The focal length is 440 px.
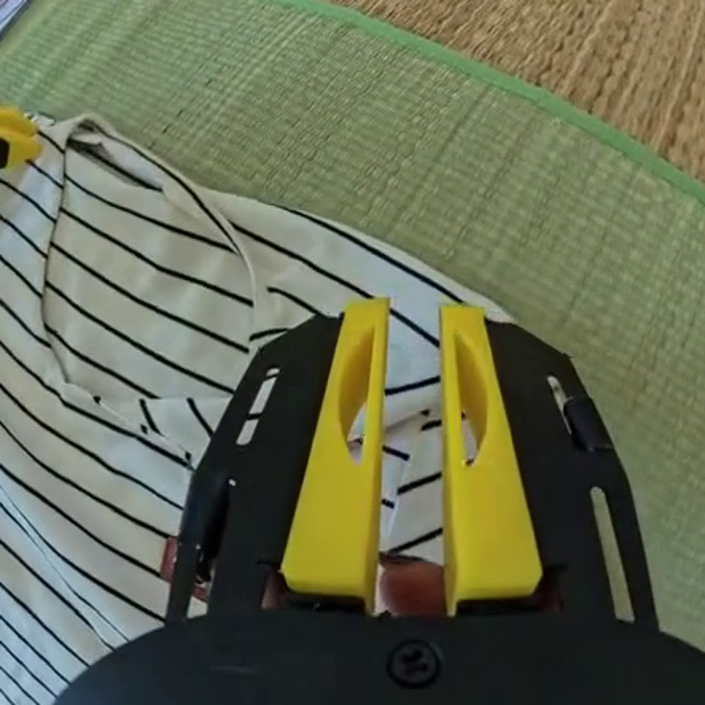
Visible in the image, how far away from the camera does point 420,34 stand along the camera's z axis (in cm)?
25.4

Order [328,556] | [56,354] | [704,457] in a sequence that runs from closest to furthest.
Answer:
[328,556] → [704,457] → [56,354]

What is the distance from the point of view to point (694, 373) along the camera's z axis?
0.653 ft

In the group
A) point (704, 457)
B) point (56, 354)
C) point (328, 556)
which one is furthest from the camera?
point (56, 354)

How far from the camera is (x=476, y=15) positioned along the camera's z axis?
0.249m

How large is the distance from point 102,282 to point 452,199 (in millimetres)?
211

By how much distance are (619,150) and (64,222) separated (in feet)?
1.173

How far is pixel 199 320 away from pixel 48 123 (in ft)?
0.732

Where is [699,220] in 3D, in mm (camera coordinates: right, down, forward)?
(207, -78, 207)

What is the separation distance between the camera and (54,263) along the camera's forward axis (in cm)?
25.5

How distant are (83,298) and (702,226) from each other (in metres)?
0.378

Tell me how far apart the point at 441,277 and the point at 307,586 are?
0.591 ft

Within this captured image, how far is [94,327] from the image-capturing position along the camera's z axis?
0.799ft

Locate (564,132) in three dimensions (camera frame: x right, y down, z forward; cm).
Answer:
(12.4, -13.2, 22.7)

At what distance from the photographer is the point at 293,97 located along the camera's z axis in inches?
10.09

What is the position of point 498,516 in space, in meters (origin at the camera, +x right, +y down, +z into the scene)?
(0.023, 0.027, 0.067)

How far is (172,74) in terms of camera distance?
27.6 cm

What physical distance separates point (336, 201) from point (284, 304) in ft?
0.219

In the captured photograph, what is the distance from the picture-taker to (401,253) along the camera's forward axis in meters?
0.224

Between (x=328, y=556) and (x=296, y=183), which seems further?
(x=296, y=183)

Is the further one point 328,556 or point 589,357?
point 589,357

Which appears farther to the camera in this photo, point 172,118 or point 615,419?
point 172,118

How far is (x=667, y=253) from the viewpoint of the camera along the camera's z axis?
0.688ft
